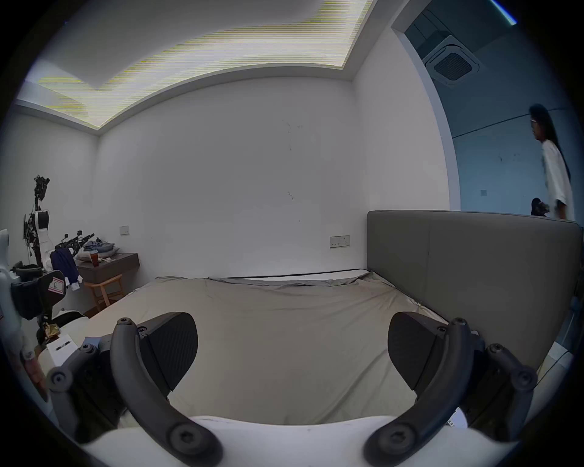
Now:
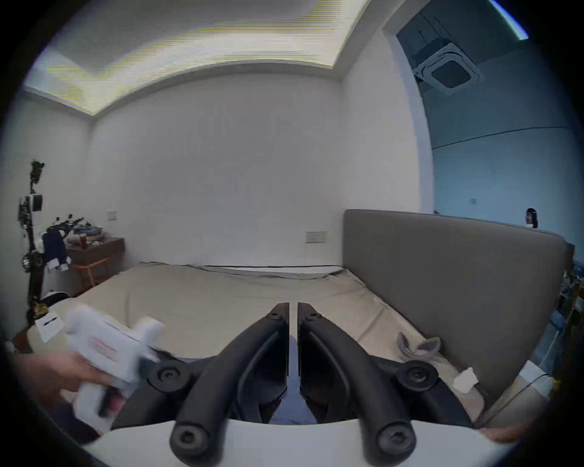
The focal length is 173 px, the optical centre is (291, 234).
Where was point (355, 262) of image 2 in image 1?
[381, 264]
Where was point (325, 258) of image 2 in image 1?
[349, 262]
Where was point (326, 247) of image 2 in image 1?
[350, 251]
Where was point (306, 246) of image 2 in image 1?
[330, 251]
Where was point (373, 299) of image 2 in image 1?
[406, 300]
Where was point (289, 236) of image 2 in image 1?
[313, 242]
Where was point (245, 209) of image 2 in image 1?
[266, 217]
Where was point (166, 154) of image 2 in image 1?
[177, 164]
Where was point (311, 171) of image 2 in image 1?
[330, 174]
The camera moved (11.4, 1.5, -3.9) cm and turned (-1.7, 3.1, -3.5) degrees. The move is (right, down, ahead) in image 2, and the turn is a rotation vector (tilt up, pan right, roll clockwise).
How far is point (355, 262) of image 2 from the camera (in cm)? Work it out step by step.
Same point in image 1: (381, 264)
Lens distortion: too large to triangulate
Estimated depth ≈ 123.2 cm
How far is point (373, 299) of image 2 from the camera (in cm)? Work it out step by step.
Same point in image 1: (406, 300)
Lens distortion: too large to triangulate
Estimated depth ≈ 87.7 cm
